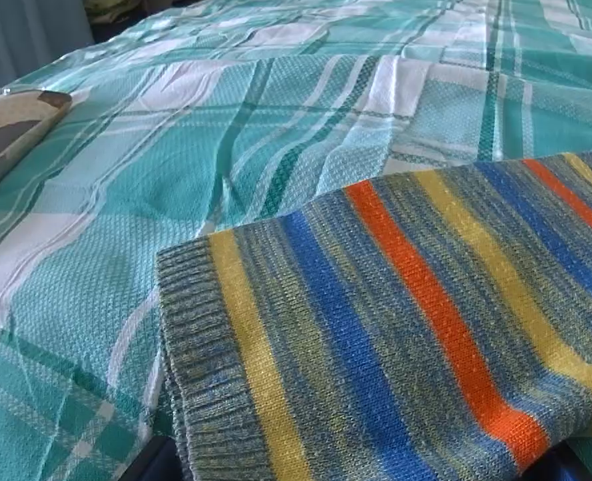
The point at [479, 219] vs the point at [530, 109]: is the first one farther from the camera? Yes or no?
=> No.
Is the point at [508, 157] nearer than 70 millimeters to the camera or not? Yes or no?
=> No.
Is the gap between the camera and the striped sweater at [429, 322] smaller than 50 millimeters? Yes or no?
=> No.
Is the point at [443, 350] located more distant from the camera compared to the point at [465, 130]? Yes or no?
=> No.
